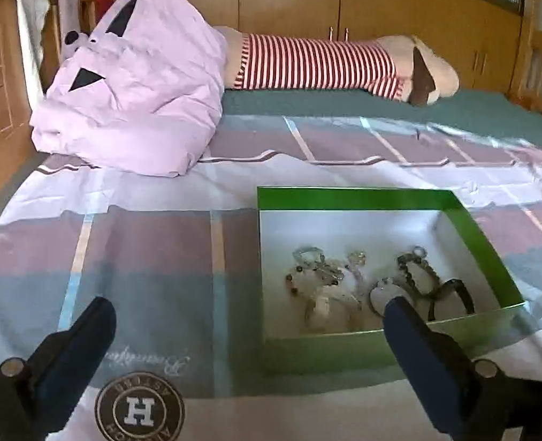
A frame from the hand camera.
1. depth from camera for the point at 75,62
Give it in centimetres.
49.1 cm
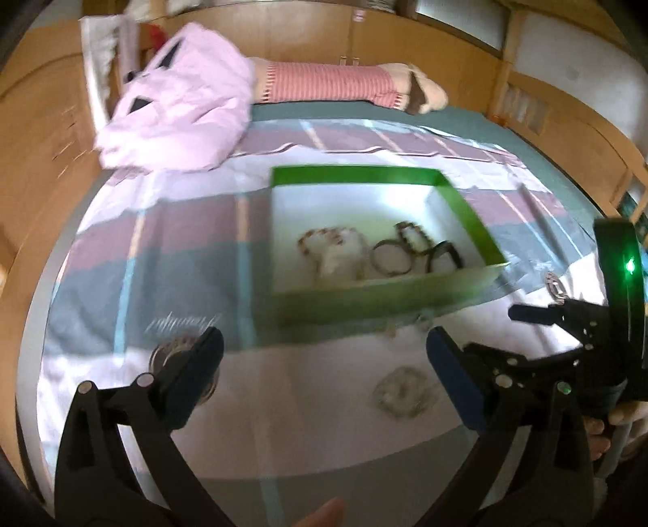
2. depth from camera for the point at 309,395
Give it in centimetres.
20.8 cm
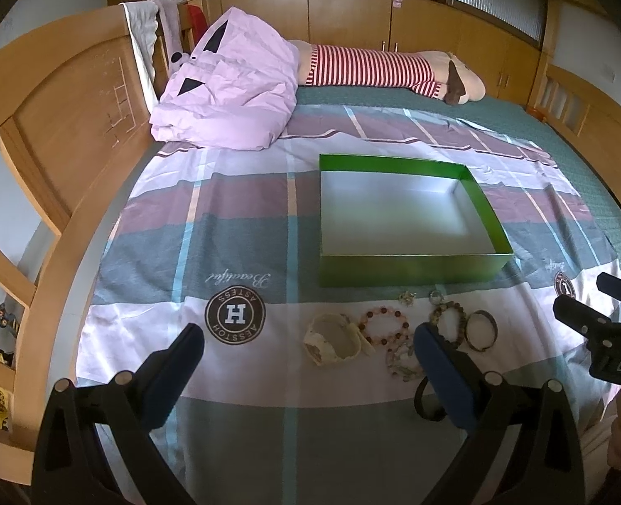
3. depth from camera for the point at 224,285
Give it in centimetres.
33.4 cm
